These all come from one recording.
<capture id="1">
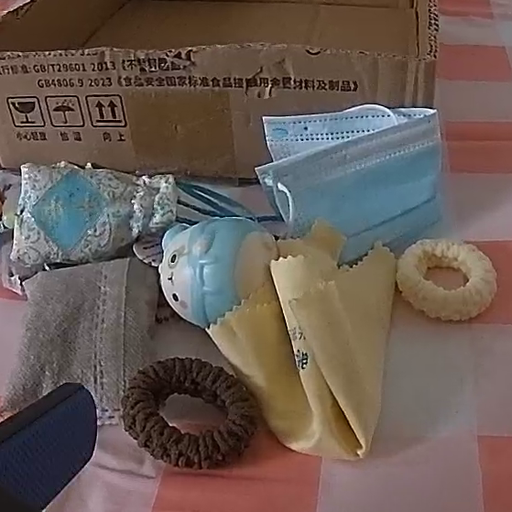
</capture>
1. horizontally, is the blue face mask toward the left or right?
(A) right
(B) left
(A)
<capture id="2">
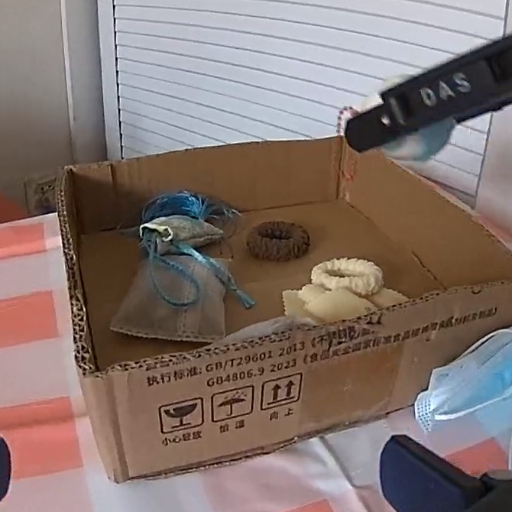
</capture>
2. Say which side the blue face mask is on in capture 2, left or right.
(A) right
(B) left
(A)
